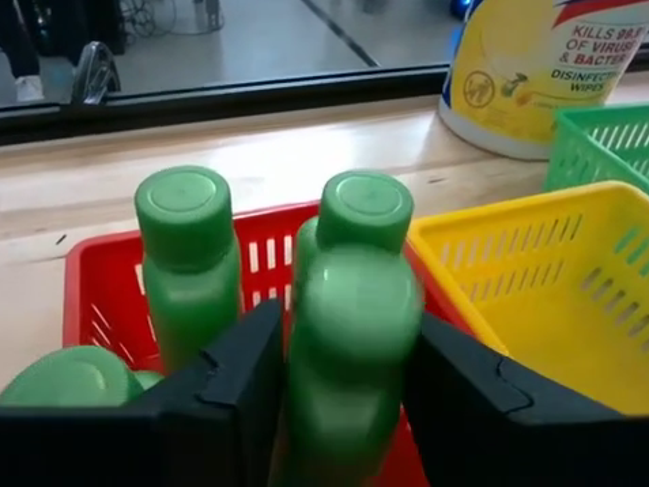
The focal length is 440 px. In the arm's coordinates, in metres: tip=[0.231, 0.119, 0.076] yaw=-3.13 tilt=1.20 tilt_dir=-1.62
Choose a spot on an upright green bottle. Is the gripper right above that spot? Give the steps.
Upright green bottle: at (348, 336)
Going straight down, the gripper lands at: (335, 323)
Offset right in the picture ≈ -0.004 m
Offset up in the picture ≈ -0.021 m
Picture right, in the arm's axes = (cos(yaw), sin(yaw)) = (cos(-3.13), sin(-3.13)) = (-1.000, -0.012)
Picture up, in the arm's axes = (-sin(yaw), cos(yaw)) = (0.012, -1.000)
Move = offset right * picture right + offset up * picture up = -0.004 * (-1.000, -0.012) + (-0.021) * (0.012, -1.000) = (0.004, 0.021) m
Goal = tip + move = (0.231, 0.119) + (0.004, 0.021) = (0.235, 0.140) m
Distance to move = sqrt(0.004^2 + 0.021^2) = 0.021 m
Lined up (within 0.02 m)? 0.021 >= 0.02, so no
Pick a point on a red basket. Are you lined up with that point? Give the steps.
Red basket: at (101, 291)
Going straight down, the gripper lands at: (335, 323)
Offset right in the picture ≈ -0.073 m
Offset up in the picture ≈ 0.035 m
Picture right, in the arm's axes = (cos(yaw), sin(yaw)) = (cos(-3.13), sin(-3.13)) = (-1.000, -0.012)
Picture up, in the arm's axes = (-sin(yaw), cos(yaw)) = (0.012, -1.000)
Move = offset right * picture right + offset up * picture up = -0.073 * (-1.000, -0.012) + 0.035 * (0.012, -1.000) = (0.073, -0.034) m
Goal = tip + move = (0.231, 0.119) + (0.073, -0.034) = (0.304, 0.085) m
Distance to move = sqrt(0.073^2 + (-0.034)^2) = 0.081 m
Lined up (within 0.02 m)? 0.081 >= 0.02, so no
